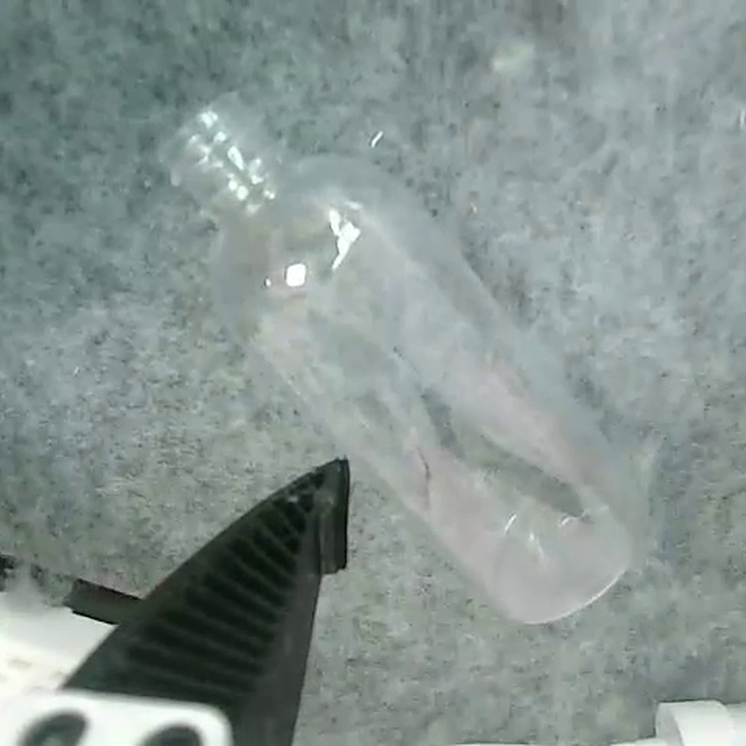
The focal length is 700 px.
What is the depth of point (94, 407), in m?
0.17
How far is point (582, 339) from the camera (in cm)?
15.7
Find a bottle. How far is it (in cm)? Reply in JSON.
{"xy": [341, 283], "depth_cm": 15.2}
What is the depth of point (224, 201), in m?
0.14
